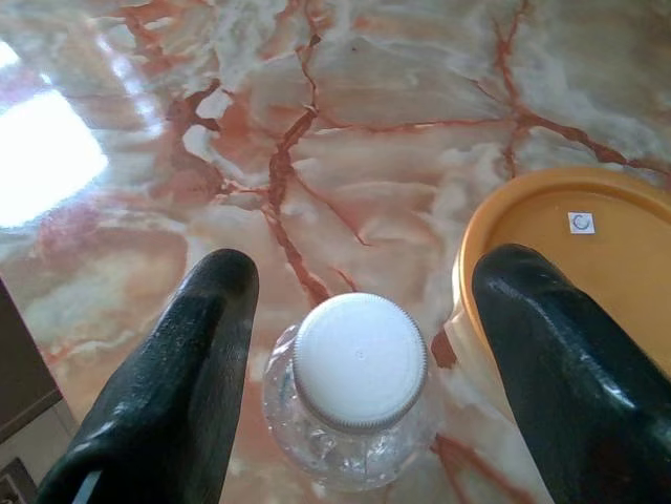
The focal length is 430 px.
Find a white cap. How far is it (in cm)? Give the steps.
Pixel: (360, 349)
Opposite edges: (360, 293), (360, 429)
Apparent size = 429 - 293 = 136 px
Real size ≈ 2.8 cm
Depth = focal length * real size / apparent size = 430 * 2.8 / 136 = 8.9 cm
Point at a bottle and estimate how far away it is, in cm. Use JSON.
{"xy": [348, 406], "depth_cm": 8.4}
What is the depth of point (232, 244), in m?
0.258
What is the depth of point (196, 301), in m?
0.077
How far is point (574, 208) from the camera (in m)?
0.207
